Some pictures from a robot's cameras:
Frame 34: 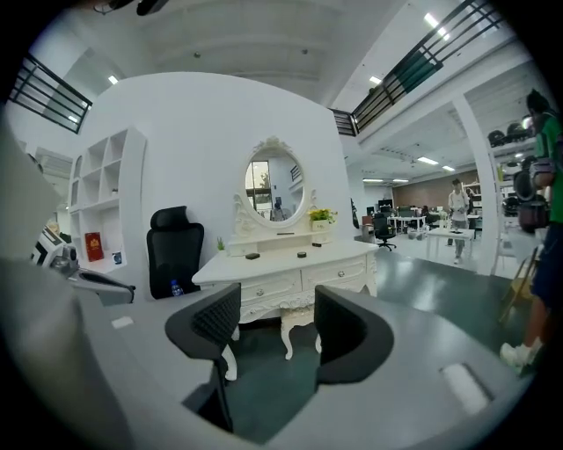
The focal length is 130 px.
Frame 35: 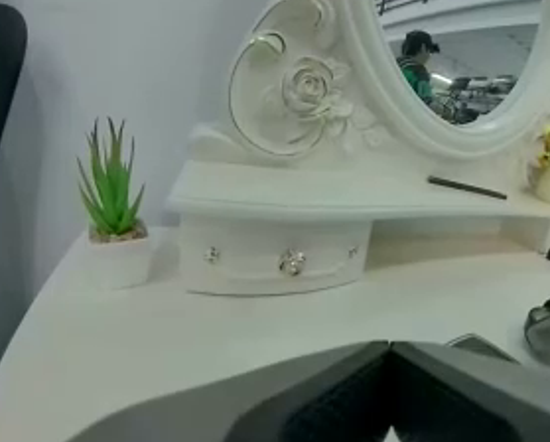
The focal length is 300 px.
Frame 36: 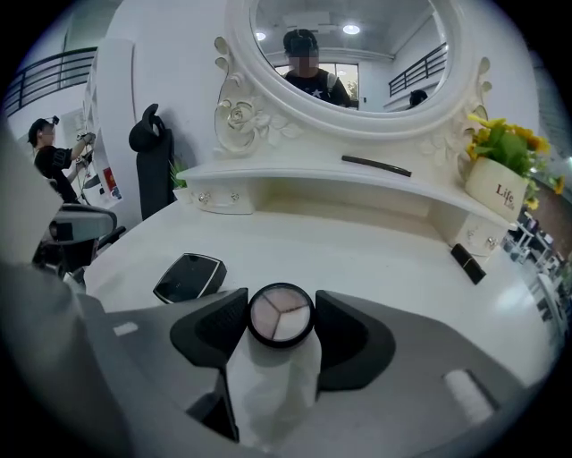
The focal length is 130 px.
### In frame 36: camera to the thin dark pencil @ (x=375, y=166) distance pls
0.196 meters.

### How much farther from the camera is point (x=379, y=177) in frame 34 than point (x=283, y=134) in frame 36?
3.549 meters.

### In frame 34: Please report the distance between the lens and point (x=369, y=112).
2.191 meters.

